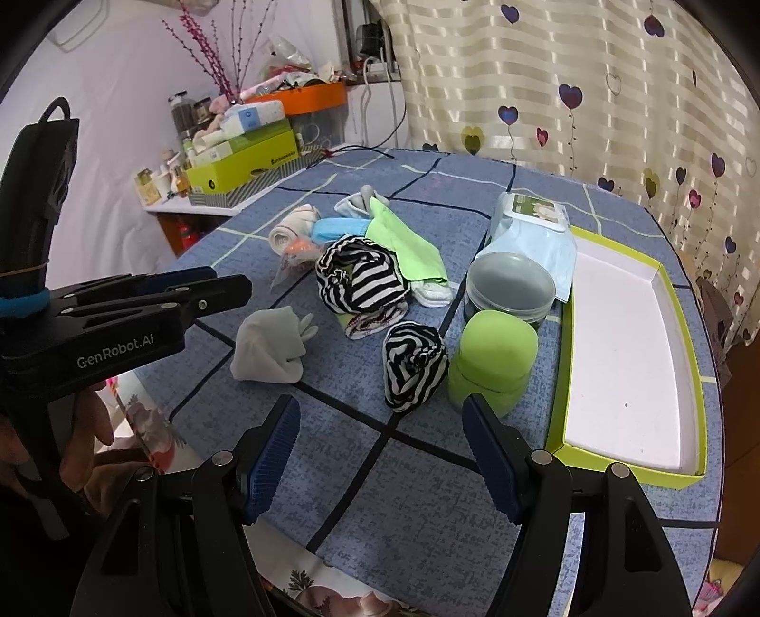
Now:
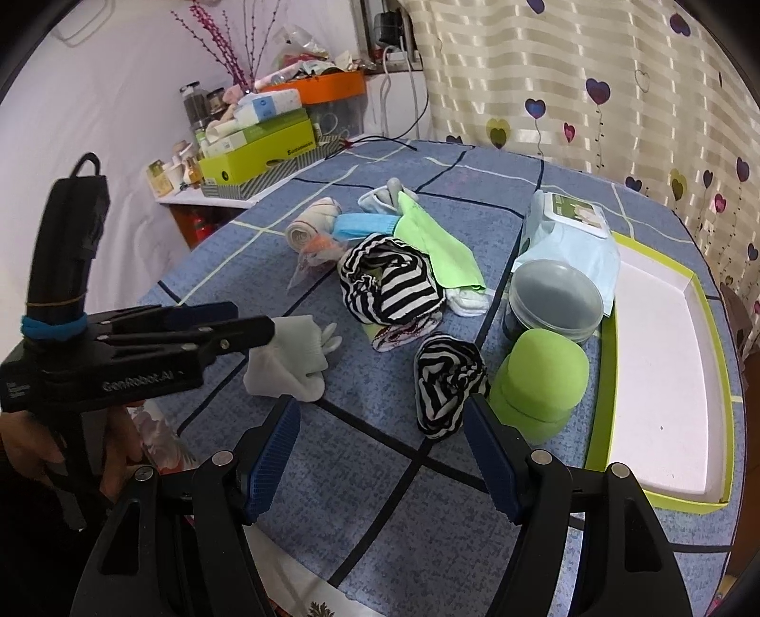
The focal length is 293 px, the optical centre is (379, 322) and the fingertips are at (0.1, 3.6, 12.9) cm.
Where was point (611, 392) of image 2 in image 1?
[567, 370]
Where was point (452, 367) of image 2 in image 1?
[416, 348]
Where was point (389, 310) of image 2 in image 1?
[359, 300]
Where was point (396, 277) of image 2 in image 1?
[365, 271]
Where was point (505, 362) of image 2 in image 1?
[460, 341]
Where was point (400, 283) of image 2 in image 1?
[368, 276]
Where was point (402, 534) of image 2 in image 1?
[373, 501]
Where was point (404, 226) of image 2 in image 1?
[375, 228]
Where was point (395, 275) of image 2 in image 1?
[364, 269]
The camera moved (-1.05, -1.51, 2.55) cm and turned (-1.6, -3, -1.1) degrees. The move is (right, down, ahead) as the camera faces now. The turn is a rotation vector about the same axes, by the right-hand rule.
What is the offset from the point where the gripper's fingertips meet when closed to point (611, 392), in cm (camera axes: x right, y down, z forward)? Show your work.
Same point in image 1: (567, 370)
Lens distortion: too large to triangulate
Depth by eye ≈ 14.6 cm
Right of the camera ≈ 15.5 cm
Down from the camera ≈ 4.7 cm
Offset = (right, down, depth) - fingertips = (15.5, 4.7, 14.6) - (0.1, 3.6, 12.9) = (15.4, 1.1, 1.7) cm
Would the fingertips close on that exact spot? no
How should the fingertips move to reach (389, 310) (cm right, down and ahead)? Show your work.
Same point in image 1: (359, 300)
Lens distortion: small
Without the rotation = (359, 300) rotated by (1.6, 3, 1.1) degrees = (375, 292)
Parallax in y = 292 - 310 = -18 px
Pixels from centre = 292 - 322 = -30 px
Depth = (focal length · move down - pixels from centre · move ahead) / parallax = (293 · (-1.51) - (-30) · 2.55) / (-18) = (-442.43 - (-76.5)) / (-18) = -365.93 / (-18) = 20.3 cm
Right of the camera = (x - centre x) · depth / focal length = (389 - 379) · 20.3 / 293 = 0.7 cm
Down from the camera = (y - centre y) · depth / focal length = (310 - 322) · 20.3 / 293 = -0.8 cm
Offset = (right, down, depth) - fingertips = (0.7, -0.8, 20.3) - (0.1, 3.6, 12.9) = (0.6, -4.4, 7.4) cm
Would the fingertips close on that exact spot? no
